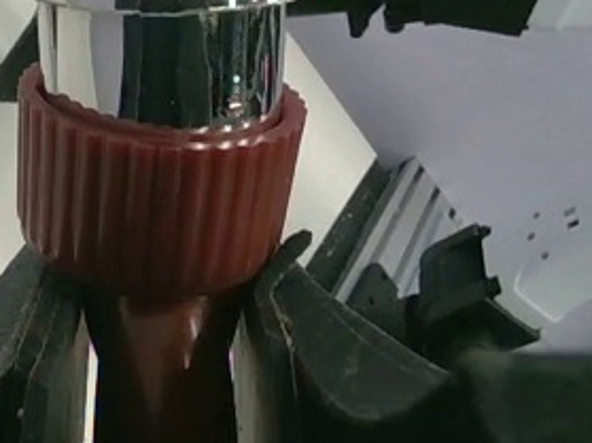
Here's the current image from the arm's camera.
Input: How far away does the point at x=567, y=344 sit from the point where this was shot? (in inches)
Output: 38.3 in
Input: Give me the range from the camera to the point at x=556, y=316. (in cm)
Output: 58.8 cm
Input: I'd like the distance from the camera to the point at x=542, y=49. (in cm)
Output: 83.8 cm
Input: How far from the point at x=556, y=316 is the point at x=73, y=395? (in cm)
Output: 52.1 cm
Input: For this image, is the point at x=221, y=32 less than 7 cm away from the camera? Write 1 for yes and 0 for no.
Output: 0
